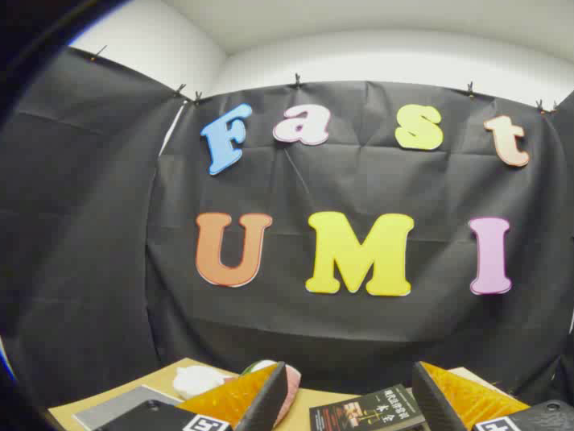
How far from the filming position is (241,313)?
889 millimetres

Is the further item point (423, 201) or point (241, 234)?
point (241, 234)

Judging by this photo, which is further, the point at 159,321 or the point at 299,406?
the point at 159,321

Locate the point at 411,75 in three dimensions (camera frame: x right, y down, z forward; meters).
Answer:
(0.531, -0.831, 0.998)

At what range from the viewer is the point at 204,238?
1.038m

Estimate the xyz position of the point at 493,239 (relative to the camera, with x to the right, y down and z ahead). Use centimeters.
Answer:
(69.9, 7.5, 68.0)

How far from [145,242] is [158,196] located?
237 millimetres

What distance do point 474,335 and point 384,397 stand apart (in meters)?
0.459

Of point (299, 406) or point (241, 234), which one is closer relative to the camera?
point (299, 406)

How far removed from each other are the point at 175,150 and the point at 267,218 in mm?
675

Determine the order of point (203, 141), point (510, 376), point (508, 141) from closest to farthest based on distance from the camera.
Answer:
1. point (510, 376)
2. point (508, 141)
3. point (203, 141)

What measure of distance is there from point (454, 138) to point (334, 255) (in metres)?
0.711

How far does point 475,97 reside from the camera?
85.2 cm

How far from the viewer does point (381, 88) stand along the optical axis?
0.985 metres

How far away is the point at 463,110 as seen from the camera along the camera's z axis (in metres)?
0.856

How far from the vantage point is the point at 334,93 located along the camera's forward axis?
1052 millimetres

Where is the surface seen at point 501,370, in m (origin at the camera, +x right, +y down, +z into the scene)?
(0.739, 0.643, 0.527)

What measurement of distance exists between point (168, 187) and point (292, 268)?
2.378 feet

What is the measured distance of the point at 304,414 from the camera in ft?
1.638

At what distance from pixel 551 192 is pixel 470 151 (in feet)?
1.344

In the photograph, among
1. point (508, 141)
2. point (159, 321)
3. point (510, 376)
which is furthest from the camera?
point (159, 321)

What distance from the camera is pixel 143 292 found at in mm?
1017

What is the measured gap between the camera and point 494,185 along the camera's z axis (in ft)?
2.406
